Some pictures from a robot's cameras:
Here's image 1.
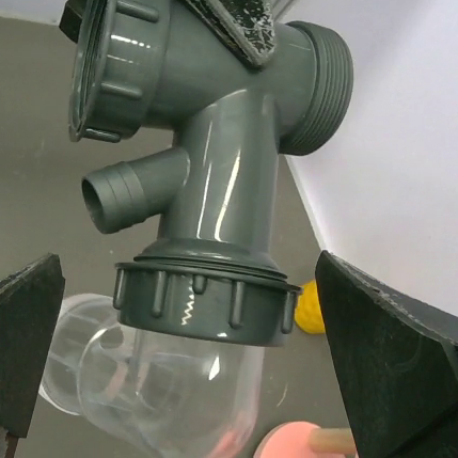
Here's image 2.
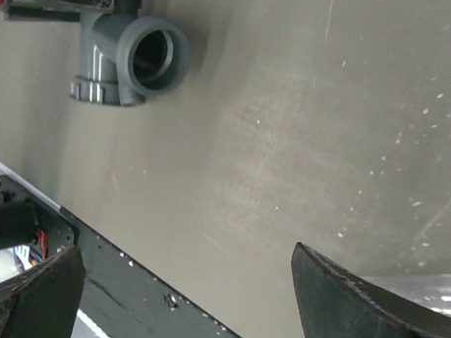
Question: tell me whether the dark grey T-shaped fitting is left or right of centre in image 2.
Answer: Left.

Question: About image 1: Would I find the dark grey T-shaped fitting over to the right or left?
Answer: Left.

